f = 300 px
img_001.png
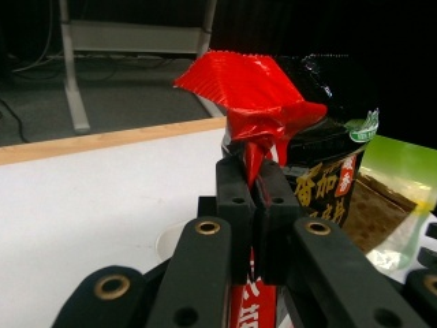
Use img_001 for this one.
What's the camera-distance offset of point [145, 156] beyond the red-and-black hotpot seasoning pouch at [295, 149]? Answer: 0.336 meters
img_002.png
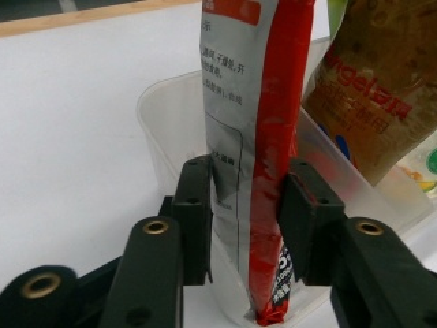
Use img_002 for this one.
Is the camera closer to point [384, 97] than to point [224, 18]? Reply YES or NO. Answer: NO
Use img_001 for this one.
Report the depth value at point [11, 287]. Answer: 0.283 meters
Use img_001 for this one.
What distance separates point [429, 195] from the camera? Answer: 0.264 meters
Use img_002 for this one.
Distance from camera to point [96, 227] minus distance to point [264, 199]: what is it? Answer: 0.118 meters
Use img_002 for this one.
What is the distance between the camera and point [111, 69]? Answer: 0.304 meters
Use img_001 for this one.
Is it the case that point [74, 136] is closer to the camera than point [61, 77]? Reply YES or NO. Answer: YES
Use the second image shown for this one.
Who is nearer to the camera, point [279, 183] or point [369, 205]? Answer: point [279, 183]
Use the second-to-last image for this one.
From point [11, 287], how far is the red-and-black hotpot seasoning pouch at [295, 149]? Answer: 0.309 meters
